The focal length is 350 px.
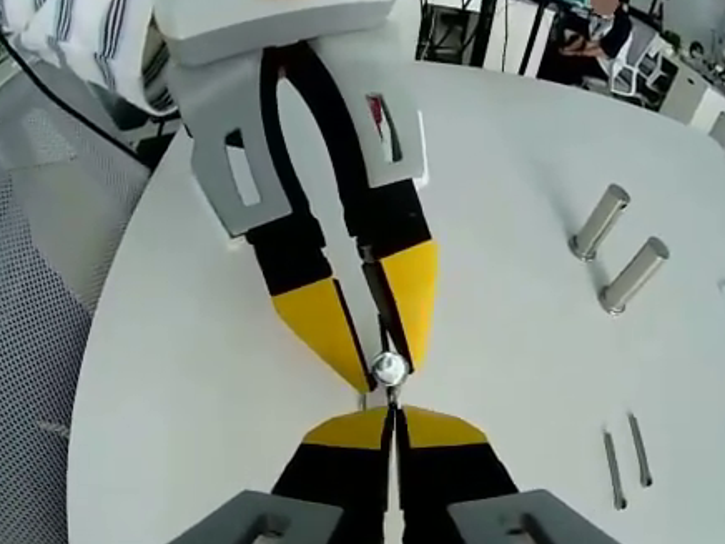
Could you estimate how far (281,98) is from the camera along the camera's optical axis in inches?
14.70

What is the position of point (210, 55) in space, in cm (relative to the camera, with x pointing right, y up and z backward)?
(-4.9, 6.7, -8.9)

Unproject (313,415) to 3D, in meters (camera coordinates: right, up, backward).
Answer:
(-0.026, -0.074, -0.170)

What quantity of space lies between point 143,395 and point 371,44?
0.684 ft

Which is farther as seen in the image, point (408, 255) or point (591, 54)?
point (591, 54)

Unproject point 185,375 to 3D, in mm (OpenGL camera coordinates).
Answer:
(-101, -60, -177)

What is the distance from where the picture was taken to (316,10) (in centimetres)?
8.3

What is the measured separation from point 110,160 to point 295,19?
26.3 centimetres

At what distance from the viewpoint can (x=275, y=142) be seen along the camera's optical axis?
10.8 cm

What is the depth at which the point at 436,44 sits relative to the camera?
2208mm

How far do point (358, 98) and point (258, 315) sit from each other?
0.141 metres

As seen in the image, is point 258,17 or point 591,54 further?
point 591,54

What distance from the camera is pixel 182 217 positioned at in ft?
0.823

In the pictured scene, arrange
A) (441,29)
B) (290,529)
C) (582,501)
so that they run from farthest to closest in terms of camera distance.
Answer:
1. (441,29)
2. (582,501)
3. (290,529)

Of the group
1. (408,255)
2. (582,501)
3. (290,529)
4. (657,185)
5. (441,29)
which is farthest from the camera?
(441,29)

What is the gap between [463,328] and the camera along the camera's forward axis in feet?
0.675

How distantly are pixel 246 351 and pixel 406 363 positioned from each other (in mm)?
105

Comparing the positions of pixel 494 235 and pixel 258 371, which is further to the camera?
pixel 494 235

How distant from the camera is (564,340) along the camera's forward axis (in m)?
0.201

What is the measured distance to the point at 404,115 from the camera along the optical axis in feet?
0.372

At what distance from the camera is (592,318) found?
211mm

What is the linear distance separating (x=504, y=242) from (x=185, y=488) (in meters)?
0.264

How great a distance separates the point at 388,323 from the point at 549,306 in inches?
5.90
